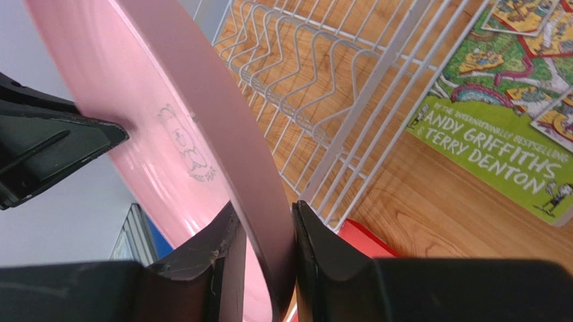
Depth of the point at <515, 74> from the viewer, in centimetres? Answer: roughly 23.6 centimetres
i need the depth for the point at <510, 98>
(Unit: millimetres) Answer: roughly 235 millimetres
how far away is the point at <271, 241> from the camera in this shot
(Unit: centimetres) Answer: roughly 10.0 centimetres
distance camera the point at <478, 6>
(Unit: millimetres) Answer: roughly 284 millimetres
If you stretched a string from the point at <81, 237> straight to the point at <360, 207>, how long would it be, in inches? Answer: roughly 28.8 inches
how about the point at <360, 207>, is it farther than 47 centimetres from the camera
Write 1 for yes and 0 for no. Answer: 0
